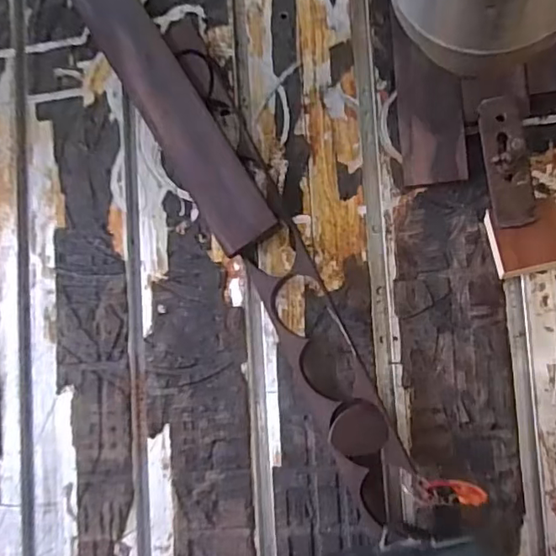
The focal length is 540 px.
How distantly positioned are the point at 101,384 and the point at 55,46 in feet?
0.981

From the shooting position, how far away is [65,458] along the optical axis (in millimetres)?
455

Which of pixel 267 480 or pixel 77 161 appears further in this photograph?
pixel 77 161

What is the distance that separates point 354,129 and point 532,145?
137 mm

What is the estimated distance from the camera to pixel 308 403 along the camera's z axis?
0.405 metres

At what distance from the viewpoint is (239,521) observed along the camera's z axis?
40.5 centimetres

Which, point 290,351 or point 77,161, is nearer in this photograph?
point 290,351

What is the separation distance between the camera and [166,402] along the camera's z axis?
0.437 meters

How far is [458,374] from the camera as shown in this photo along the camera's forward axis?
38.2 centimetres

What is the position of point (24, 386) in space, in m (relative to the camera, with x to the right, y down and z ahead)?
(-0.209, 0.095, 0.476)

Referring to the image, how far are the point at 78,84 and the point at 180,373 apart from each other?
0.872 feet

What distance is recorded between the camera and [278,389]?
41.6 cm

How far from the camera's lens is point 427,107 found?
413 millimetres

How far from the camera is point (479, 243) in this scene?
0.394 m

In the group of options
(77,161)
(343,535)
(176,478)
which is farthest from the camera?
(77,161)

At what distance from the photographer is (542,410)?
365 mm

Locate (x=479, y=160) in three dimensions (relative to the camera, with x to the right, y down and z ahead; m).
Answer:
(0.152, -0.085, 0.394)

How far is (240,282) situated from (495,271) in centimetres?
19.7

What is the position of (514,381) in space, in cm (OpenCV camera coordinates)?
(17.9, 7.8, 38.0)

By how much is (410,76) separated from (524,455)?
0.983ft

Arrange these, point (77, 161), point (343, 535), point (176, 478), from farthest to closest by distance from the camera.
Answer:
point (77, 161), point (176, 478), point (343, 535)

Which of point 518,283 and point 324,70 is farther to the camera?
point 324,70

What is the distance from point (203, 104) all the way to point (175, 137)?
34 mm
